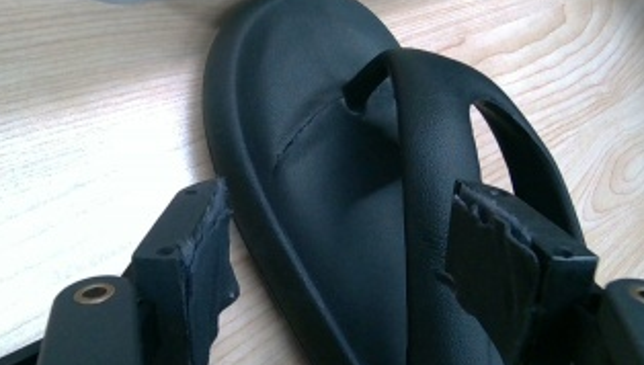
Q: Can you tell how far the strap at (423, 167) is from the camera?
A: About 14 centimeters.
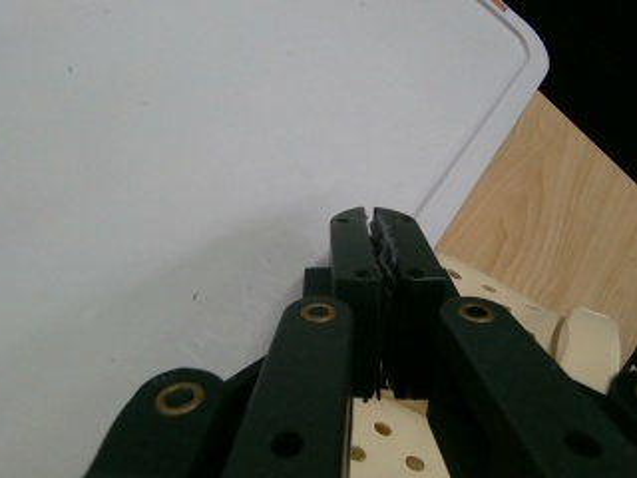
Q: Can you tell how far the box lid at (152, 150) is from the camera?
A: About 11 centimeters.
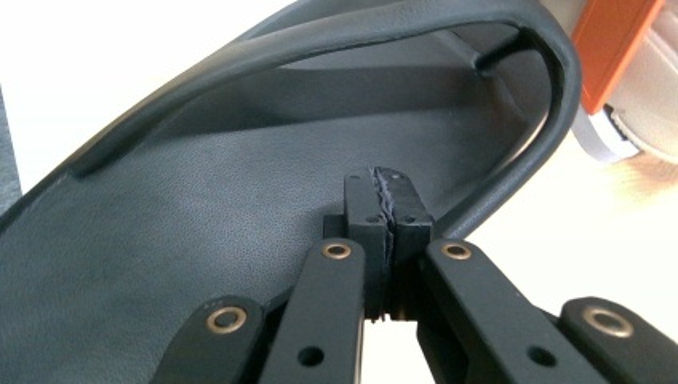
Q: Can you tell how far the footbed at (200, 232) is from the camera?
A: About 11 centimeters.
